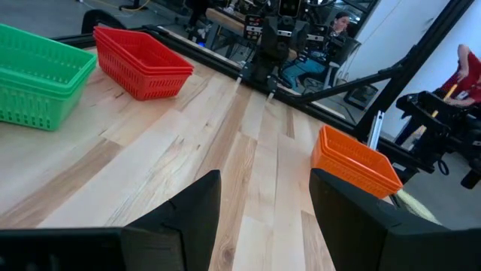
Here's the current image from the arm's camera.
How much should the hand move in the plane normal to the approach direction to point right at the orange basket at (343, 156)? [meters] Aligning the claw with the orange basket at (343, 156) in the end effector's frame takes 0.167 m right and 0.123 m down.
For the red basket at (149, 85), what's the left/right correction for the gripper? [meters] The side-to-side move that centers the gripper on the red basket at (149, 85) is 0.170 m left.
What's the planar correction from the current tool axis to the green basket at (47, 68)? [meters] In the gripper frame, pointing the fingers straight at the green basket at (47, 68) calls for a shift of 0.281 m left and 0.033 m up.
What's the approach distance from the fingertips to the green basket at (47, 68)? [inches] Counting only the direction the gripper points, the green basket at (47, 68) is ahead of the jaw tips by 9.8 in.
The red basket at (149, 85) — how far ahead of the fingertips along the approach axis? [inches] The axial distance from the jaws to the red basket at (149, 85) is 12.6 in.
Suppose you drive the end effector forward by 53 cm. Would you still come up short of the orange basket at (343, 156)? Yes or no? no
